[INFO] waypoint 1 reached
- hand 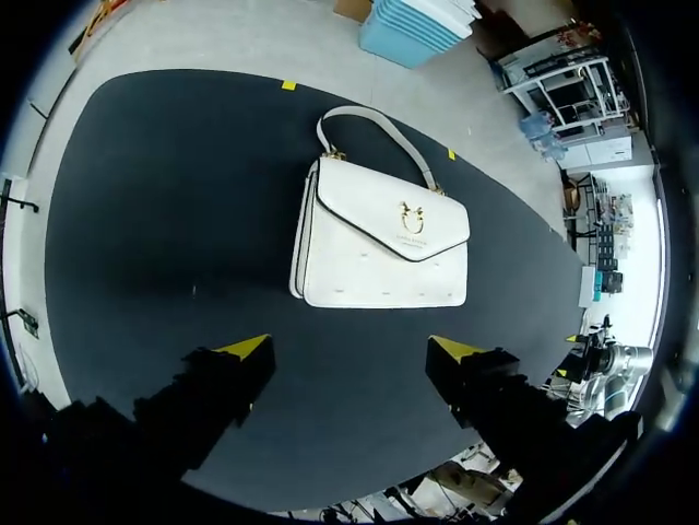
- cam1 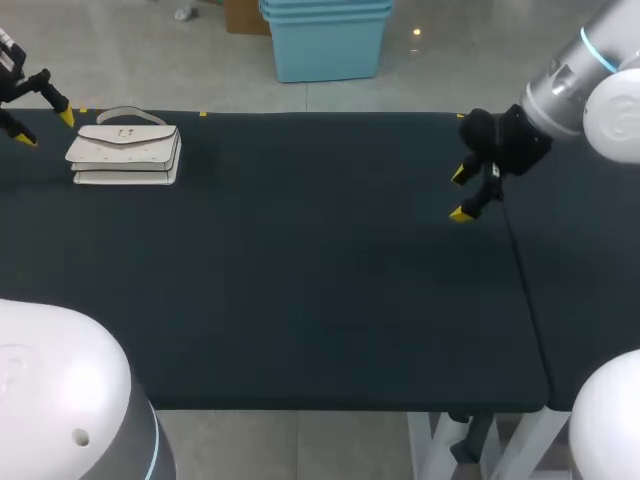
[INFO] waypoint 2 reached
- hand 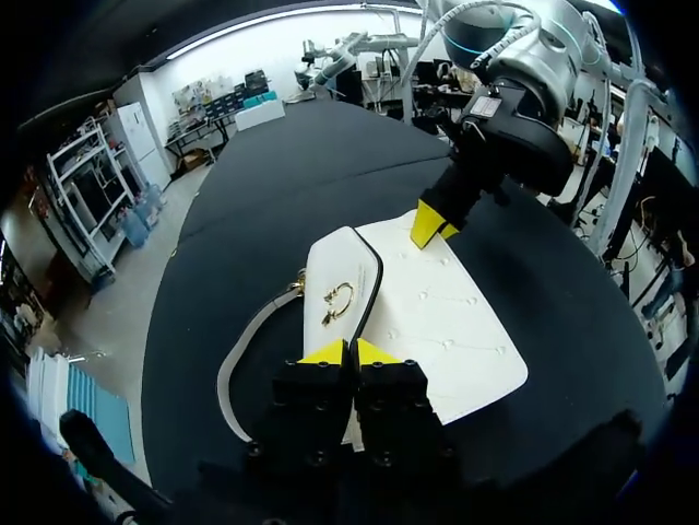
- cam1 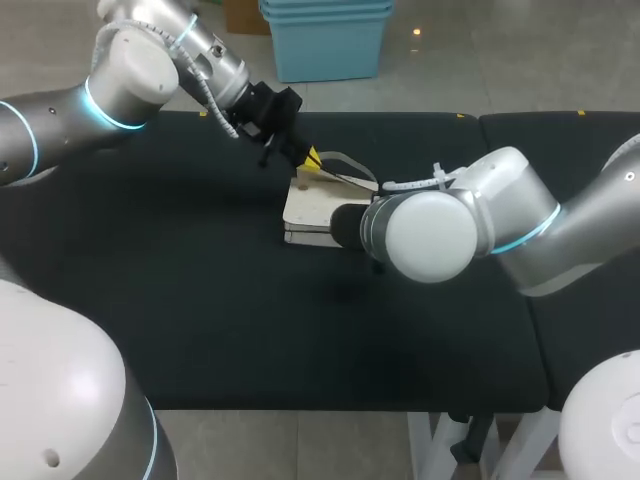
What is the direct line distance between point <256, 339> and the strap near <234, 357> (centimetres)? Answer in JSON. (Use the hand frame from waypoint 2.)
{"result_cm": 3.3}
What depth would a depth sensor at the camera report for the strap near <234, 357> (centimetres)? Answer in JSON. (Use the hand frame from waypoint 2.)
{"result_cm": 21.3}
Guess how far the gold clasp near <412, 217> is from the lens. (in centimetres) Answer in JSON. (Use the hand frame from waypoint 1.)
{"result_cm": 21.8}
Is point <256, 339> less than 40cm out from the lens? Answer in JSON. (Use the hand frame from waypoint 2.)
{"result": true}
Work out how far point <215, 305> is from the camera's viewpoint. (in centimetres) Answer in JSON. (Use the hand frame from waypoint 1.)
{"result_cm": 20.1}
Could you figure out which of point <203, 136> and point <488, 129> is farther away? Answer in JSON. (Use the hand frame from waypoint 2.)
{"result": "point <203, 136>"}
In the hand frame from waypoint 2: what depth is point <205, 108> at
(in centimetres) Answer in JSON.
{"result_cm": 340.2}
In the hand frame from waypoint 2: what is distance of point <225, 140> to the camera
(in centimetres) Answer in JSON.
{"result_cm": 390.0}
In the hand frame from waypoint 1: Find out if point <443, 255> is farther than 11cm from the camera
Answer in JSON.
{"result": true}
